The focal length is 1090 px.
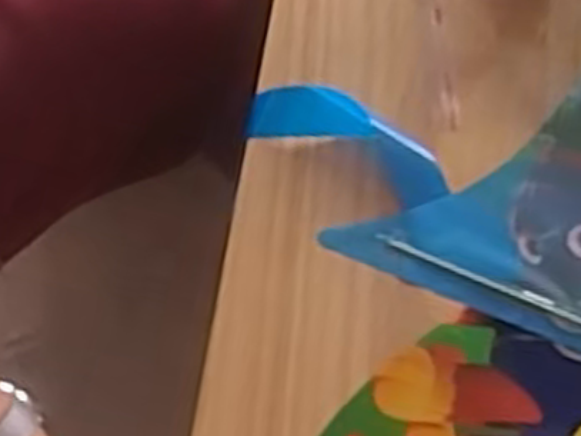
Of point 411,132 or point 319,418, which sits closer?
point 319,418

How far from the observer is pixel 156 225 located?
3.834 ft

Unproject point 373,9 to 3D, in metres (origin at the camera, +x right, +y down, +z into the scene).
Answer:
(0.045, -0.116, 0.627)

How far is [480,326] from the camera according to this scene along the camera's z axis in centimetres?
55.3

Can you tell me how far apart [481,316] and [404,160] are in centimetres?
9.1

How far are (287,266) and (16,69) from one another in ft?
0.594

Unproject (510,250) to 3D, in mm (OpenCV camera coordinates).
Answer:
(111, 17, 569)

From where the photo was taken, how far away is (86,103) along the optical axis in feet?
2.021

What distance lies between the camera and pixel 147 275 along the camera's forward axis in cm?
116.2

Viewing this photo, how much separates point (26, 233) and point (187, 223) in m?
0.505

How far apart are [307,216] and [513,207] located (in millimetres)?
106

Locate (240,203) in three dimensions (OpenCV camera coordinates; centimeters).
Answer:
(-2.7, -0.7, 57.2)

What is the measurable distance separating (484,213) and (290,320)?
116mm

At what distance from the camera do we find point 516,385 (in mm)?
542

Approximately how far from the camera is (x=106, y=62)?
2.014 feet

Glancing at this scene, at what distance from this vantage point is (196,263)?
1.162 metres

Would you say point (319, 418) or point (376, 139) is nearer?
point (319, 418)

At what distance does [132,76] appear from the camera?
0.624 m

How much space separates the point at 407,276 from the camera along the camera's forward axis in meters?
0.561

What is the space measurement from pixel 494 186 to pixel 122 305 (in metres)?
0.653
